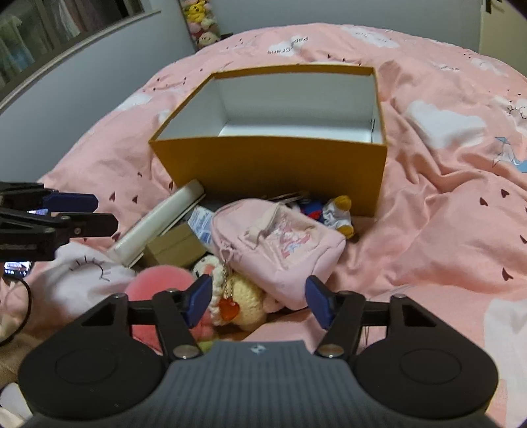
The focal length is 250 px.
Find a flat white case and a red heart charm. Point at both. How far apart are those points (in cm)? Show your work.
Flat white case: pixel (158, 224), depth ≈ 30.0 cm
Red heart charm: pixel (229, 308), depth ≈ 19.8 cm
Gap in the image plane ≈ 12.6 cm
Depth gap = 30.0 − 19.8 = 10.2 cm
Distance = √(gap in the image plane² + depth gap²) = √(12.6² + 10.2²) = 16.2 cm
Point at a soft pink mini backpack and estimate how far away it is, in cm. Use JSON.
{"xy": [280, 240], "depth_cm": 20.9}
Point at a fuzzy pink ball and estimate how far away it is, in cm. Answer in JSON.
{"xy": [158, 283], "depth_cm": 20.4}
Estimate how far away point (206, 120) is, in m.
0.426
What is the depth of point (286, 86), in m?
0.390
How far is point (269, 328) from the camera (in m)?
0.203
